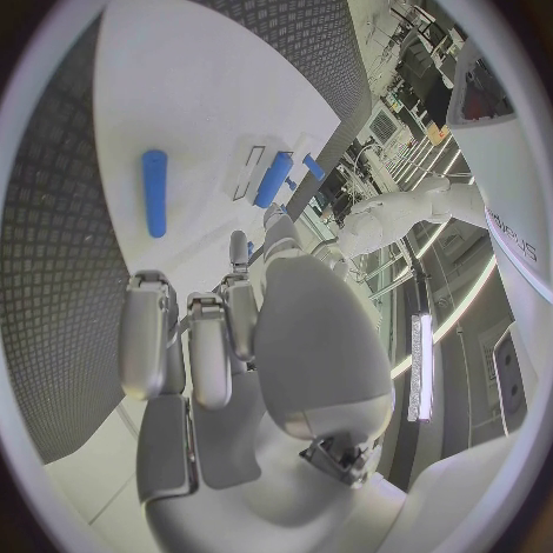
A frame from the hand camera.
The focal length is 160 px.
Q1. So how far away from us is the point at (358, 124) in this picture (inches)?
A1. 14.6 inches

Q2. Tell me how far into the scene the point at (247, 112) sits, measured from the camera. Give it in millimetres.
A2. 100 millimetres

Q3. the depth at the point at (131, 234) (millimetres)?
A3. 86 millimetres

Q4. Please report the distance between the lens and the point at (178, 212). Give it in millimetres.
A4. 117 millimetres

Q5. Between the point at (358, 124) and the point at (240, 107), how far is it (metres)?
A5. 0.489 metres

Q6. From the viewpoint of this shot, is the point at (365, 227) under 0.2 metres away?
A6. No

